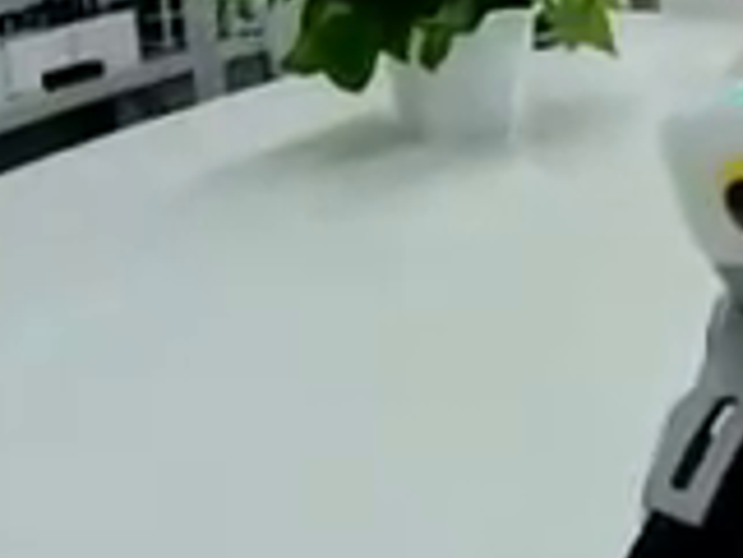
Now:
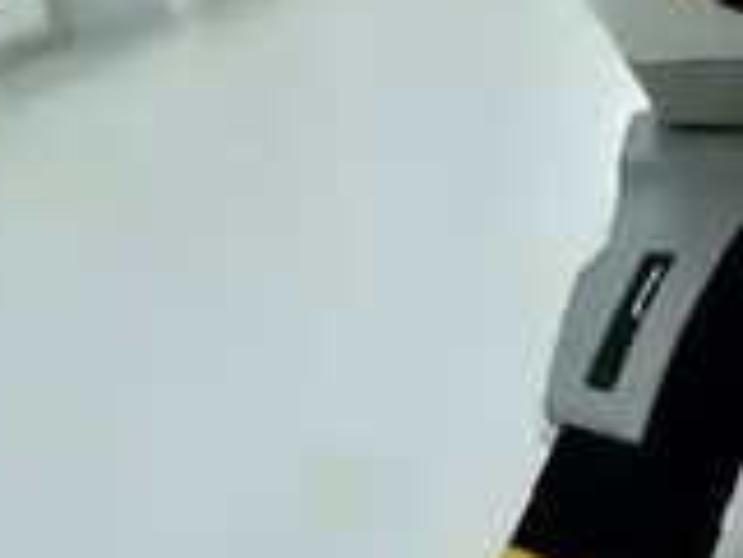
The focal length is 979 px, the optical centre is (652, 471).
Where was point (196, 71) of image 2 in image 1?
[540, 191]
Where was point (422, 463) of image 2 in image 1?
hidden
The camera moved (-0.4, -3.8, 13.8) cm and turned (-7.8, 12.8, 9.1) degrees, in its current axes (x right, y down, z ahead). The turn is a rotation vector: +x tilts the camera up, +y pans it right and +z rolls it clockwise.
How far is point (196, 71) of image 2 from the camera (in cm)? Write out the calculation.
Same point in image 1: (540, 191)
Lens distortion: too large to triangulate
Depth ≈ 51.1 cm
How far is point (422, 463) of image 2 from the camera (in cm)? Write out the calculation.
Same point in image 1: hidden, so can't triangulate
Depth ≈ 22.7 cm
